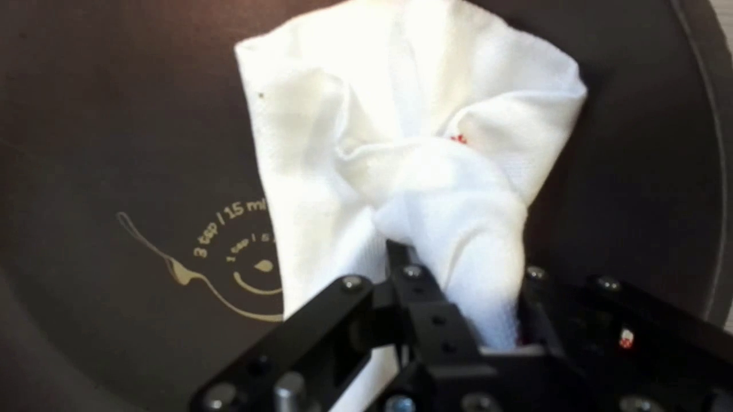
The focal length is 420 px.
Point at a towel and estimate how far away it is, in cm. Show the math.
Pixel: (416, 102)
Edge pixels: (254, 140), (541, 183)
Apparent span = √((541 − 254)² + (183 − 140)²) = 290 px
True span ≈ 10.7 cm
Depth = focal length × true span / apparent span = 420 × 10.7 / 290 = 15.5 cm
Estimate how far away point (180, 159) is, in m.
0.171
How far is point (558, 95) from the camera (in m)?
0.148
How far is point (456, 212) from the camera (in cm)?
13.4
